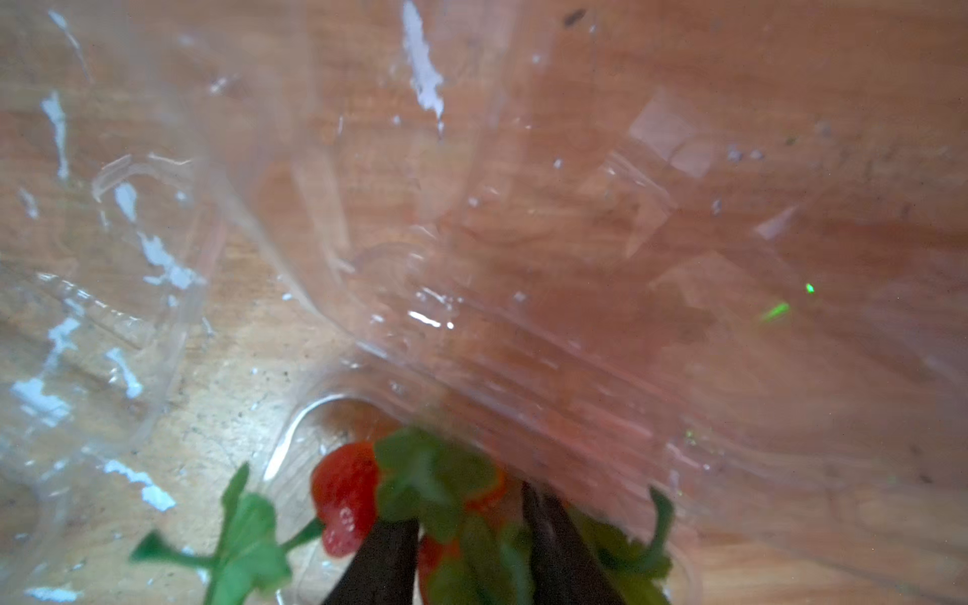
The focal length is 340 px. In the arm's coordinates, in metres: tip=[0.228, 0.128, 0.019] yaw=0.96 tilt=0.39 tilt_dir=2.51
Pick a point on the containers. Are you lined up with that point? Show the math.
Containers: at (523, 314)
Where the gripper would land: (477, 471)
Gap right in the picture ≈ 0.014 m
Gap up in the picture ≈ 0.045 m
Picture right, in the arm's axes = (cos(yaw), sin(yaw)) = (cos(0.96), sin(0.96)) = (0.574, 0.819)
Picture up, in the arm's axes = (-sin(yaw), cos(yaw)) = (-0.819, 0.574)
Move = gap right × picture right + gap up × picture up = 0.014 × (0.574, 0.819) + 0.045 × (-0.819, 0.574) = (-0.029, 0.037) m
New position = tip + move = (0.228, 0.128) + (-0.029, 0.037) = (0.199, 0.165) m
Distance to move = √((-0.029)² + 0.037²) = 0.047 m
Lined up (within 0.02 m)? 0.047 ≥ 0.02, so no
